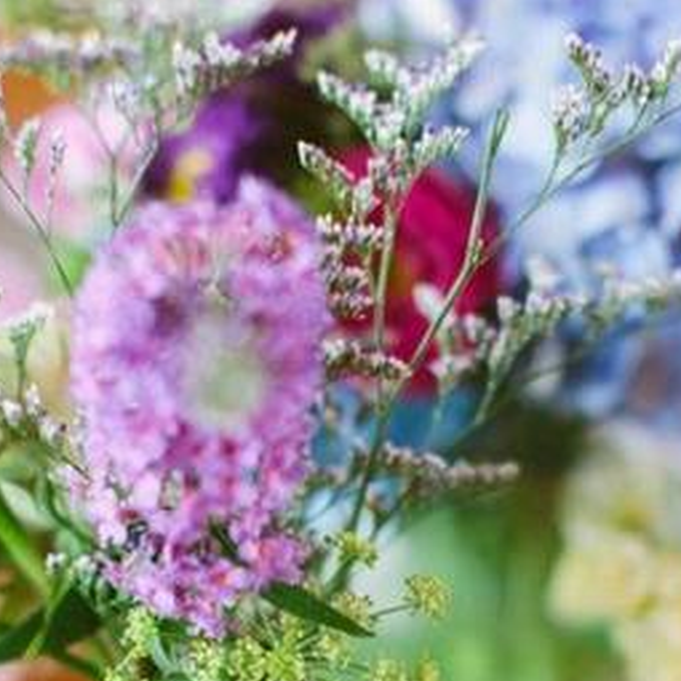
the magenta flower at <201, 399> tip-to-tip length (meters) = 0.069
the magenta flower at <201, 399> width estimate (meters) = 0.038
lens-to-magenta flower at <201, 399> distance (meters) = 0.497
